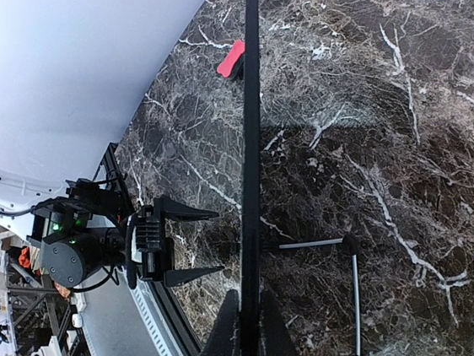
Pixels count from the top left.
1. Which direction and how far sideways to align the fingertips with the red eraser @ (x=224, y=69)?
Left 4.2 centimeters
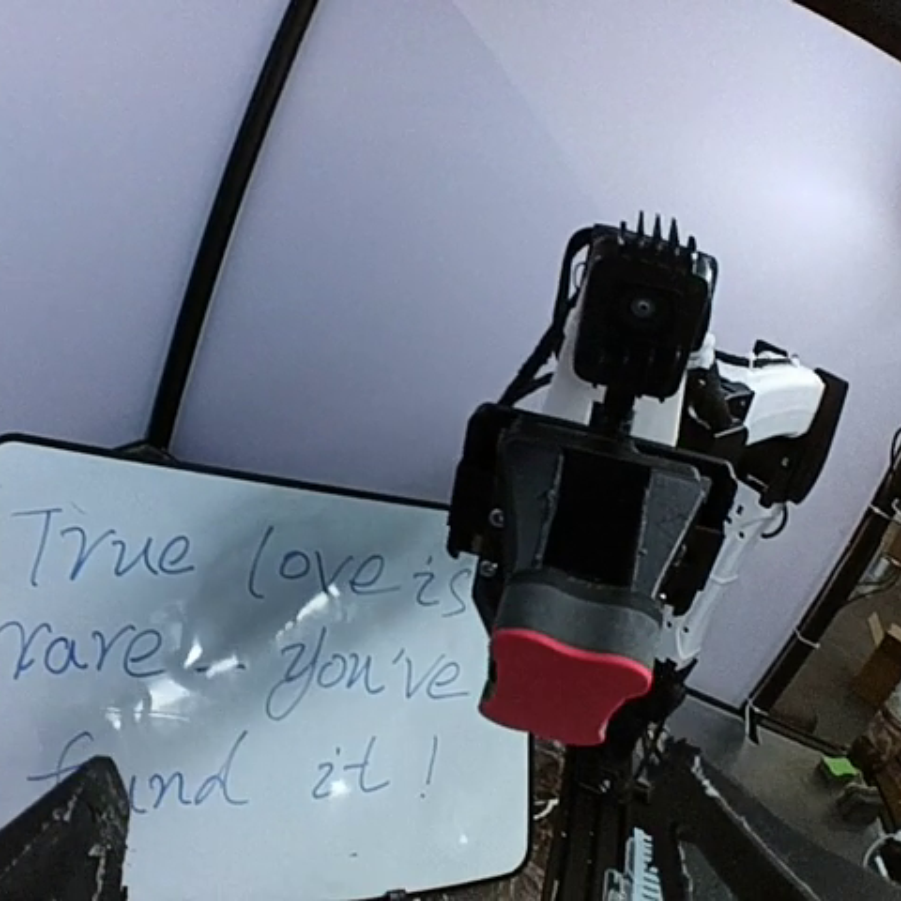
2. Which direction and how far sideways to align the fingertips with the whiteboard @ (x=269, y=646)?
Left 7.3 centimeters
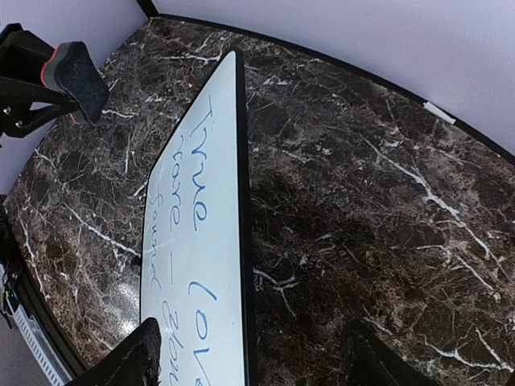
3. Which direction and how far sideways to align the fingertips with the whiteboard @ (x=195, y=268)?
Left 3.9 centimeters
